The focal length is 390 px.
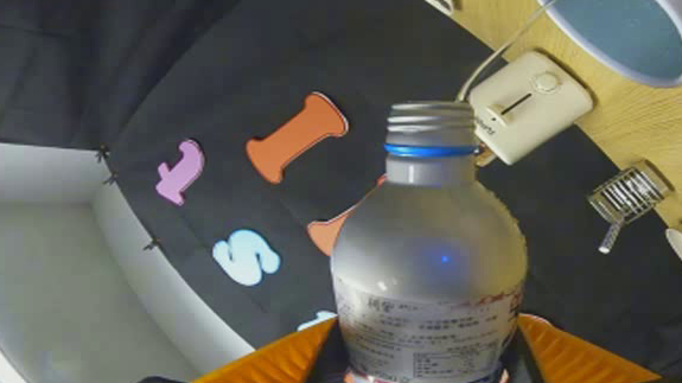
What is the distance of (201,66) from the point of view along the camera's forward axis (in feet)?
3.368

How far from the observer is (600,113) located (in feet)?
1.389

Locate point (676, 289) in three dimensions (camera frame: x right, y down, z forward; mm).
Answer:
(822, 298, 674)

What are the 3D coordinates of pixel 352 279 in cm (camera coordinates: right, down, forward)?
(0.3, 2.8, 10.8)

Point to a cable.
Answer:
(514, 38)

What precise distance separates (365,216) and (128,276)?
1.874 m

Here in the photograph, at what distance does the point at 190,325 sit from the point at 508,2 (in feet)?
5.378

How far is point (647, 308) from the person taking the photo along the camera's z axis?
27.84 inches

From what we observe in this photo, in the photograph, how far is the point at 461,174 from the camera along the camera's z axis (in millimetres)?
105

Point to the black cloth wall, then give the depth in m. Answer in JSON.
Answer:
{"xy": [144, 29], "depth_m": 0.857}

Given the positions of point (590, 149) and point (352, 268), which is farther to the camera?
point (590, 149)

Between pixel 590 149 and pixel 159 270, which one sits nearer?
pixel 590 149

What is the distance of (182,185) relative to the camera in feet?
3.638

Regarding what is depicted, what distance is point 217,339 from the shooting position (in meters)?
1.403

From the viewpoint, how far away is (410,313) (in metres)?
0.097

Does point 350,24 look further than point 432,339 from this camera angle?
Yes

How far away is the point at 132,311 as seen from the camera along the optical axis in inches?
62.76

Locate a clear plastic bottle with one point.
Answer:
[427, 267]

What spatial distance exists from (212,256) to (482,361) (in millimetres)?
1104

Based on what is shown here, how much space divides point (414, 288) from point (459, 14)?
2.196 ft
